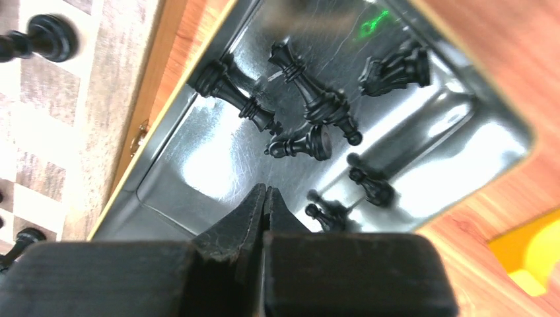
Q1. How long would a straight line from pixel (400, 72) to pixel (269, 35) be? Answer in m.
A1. My estimate is 0.063m.

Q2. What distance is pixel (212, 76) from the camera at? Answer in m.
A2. It's roughly 0.131m from the lens.

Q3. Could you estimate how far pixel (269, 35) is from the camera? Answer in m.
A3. 0.136m, roughly.

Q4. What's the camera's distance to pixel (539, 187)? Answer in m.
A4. Looks like 0.159m.

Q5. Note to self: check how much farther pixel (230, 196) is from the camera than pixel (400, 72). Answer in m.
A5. I'd say 0.062m.

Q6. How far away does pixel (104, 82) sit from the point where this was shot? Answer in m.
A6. It's 0.135m away.

